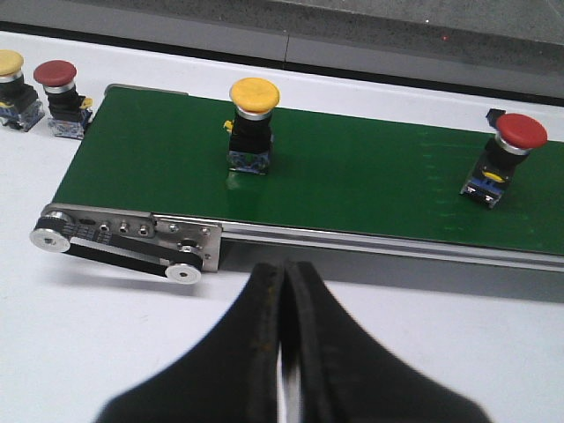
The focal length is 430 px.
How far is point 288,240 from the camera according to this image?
1.115ft

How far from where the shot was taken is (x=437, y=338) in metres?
0.367

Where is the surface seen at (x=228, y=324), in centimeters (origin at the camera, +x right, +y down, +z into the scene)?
(-1.1, 2.6, 8.5)

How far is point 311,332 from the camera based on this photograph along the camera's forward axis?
82 millimetres

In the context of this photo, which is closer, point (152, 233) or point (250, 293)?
point (250, 293)

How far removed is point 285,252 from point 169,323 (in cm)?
12.1

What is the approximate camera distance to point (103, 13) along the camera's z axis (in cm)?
56.4

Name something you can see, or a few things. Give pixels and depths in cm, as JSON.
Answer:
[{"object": "belt", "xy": [352, 185], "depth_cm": 37.5}]

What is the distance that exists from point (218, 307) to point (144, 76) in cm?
33.5

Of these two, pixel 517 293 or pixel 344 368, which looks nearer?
pixel 344 368

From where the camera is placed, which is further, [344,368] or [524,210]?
[524,210]

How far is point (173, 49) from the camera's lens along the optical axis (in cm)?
59.6

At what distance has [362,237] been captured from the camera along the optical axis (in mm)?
342

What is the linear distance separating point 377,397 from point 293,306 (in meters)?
0.039

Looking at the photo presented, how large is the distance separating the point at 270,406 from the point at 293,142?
1.142 ft

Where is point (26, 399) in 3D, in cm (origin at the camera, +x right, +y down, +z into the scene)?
(-17.4, 14.1, 29.5)

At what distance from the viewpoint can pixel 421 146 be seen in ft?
1.388

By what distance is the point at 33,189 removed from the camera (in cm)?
41.4
